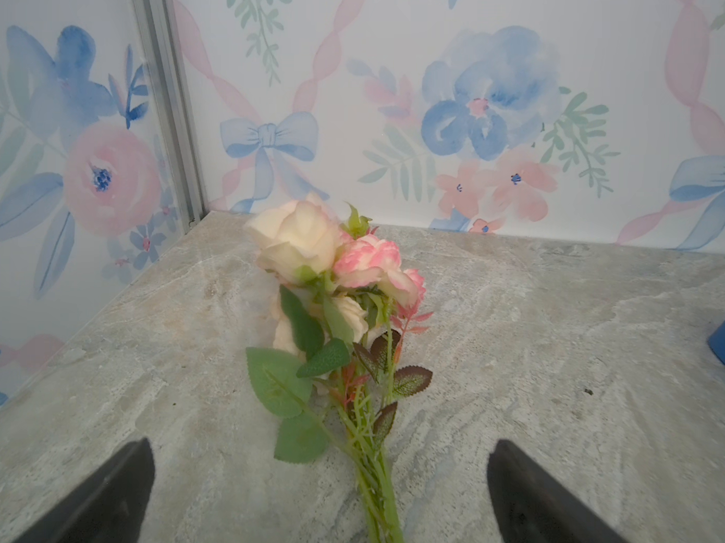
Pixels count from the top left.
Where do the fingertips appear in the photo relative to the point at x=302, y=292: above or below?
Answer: below
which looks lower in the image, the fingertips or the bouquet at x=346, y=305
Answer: the fingertips
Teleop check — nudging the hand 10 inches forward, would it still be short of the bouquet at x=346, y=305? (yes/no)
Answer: no
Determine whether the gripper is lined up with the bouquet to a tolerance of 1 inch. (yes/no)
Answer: no
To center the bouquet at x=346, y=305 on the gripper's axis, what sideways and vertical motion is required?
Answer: right by 0.7 inches; down by 2.1 inches
